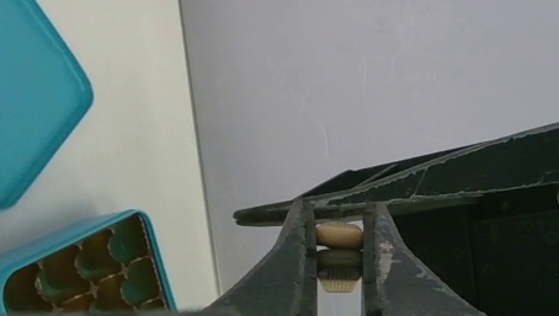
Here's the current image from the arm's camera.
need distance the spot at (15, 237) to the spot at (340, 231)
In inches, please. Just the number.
16.5
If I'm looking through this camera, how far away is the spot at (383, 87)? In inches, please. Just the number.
30.4
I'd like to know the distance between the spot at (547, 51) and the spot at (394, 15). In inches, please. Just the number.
8.8
